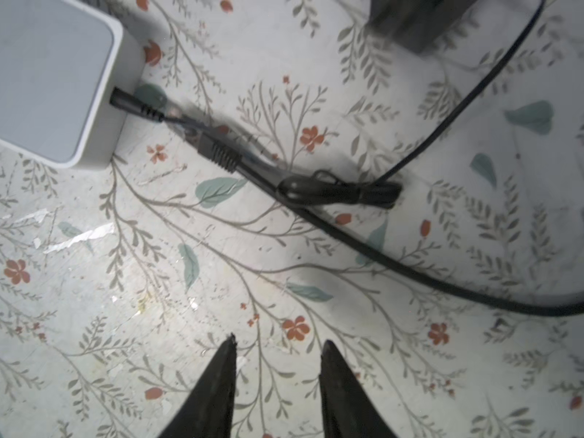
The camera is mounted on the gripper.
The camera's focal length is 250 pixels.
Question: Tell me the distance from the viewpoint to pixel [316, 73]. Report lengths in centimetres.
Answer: 13.7 cm

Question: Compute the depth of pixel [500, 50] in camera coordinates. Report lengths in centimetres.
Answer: 14.6 cm

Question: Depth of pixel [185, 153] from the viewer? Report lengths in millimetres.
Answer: 135 mm

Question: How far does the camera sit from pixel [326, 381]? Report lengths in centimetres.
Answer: 9.2 cm

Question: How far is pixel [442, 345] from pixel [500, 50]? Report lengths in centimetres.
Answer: 16.8 cm

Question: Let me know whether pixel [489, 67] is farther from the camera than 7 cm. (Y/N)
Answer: Y

